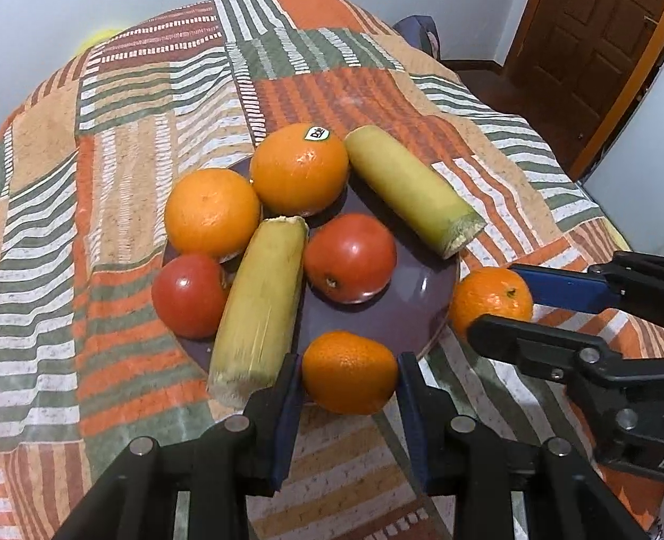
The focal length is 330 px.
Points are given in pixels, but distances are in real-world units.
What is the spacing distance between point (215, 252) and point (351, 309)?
0.293 ft

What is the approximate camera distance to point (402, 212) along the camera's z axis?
19.5 centimetres

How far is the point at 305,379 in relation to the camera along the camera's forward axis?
10.7cm

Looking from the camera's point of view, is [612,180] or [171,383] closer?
[171,383]

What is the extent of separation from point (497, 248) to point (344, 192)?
0.402 ft

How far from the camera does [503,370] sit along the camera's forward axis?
17.2cm

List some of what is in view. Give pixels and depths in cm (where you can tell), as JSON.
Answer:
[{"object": "dark purple plate", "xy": [420, 304], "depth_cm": 18.9}, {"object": "patchwork-covered table", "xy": [128, 112], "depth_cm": 28.4}, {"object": "small mandarin", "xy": [350, 371], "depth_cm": 10.0}, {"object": "wooden door", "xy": [601, 27]}]

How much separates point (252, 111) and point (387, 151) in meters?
0.16

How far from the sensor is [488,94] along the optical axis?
1503mm

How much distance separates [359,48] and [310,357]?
407mm

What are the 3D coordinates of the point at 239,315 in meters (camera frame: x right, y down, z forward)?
(-0.044, 0.021, 0.151)

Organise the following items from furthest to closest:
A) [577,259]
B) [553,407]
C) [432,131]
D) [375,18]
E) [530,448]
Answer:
[375,18] → [432,131] → [577,259] → [553,407] → [530,448]

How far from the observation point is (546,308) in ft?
0.65

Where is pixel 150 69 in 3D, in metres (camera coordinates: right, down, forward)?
(-0.232, -0.251, 0.306)

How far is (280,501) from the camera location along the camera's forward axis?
138 mm

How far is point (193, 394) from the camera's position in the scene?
167 mm

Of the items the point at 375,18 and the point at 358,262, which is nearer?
the point at 358,262

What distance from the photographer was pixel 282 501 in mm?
138
